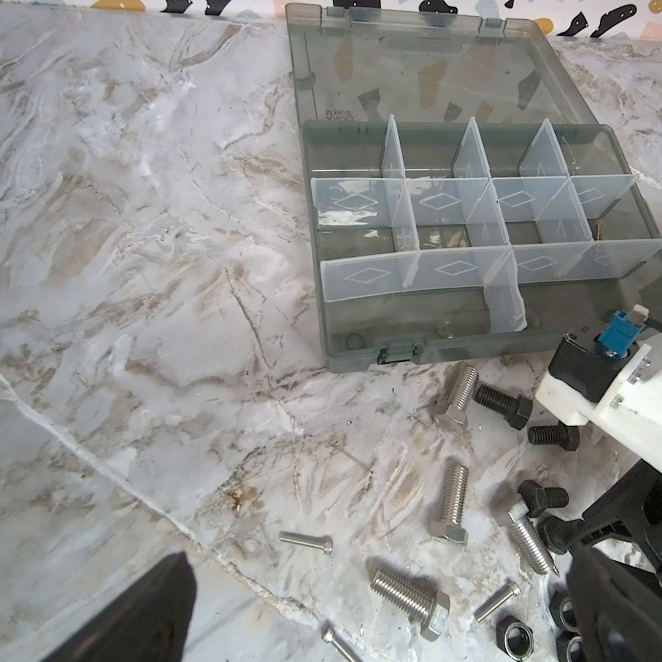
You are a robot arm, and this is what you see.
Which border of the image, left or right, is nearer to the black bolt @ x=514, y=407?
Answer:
Right.
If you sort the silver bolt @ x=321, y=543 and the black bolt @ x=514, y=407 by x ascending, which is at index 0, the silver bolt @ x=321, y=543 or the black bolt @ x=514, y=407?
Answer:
The silver bolt.
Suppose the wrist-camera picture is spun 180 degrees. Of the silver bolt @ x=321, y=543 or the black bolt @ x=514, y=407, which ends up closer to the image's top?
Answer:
The silver bolt.
